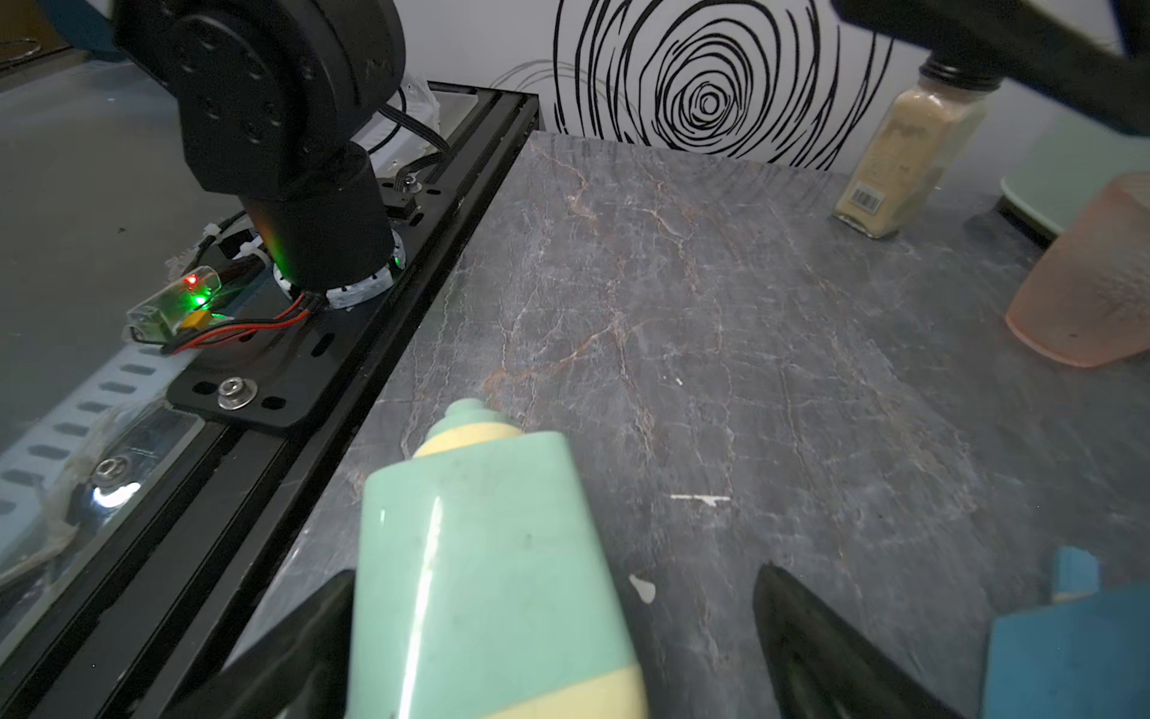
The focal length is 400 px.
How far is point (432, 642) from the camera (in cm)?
7.3
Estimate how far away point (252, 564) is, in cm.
15.0
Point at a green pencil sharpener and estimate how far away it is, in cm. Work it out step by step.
Position in the image: (486, 561)
Opposite edges: (357, 558), (605, 558)
Size in the image = 605 − 357 = 248 px
True size ≈ 5.2 cm
Distance from the camera = focal length × true size ÷ size in the image = 400 × 5.2 ÷ 248 = 8.4 cm
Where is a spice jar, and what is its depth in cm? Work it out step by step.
Position in the image: (902, 157)
Opposite edges: (881, 120), (951, 164)
Size in the image = √((951 − 881)² + (164 − 120)²) = 83 px
True size ≈ 5.3 cm
Distance from the camera = focal length × true size ÷ size in the image = 400 × 5.3 ÷ 83 = 25.5 cm
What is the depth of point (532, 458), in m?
0.10
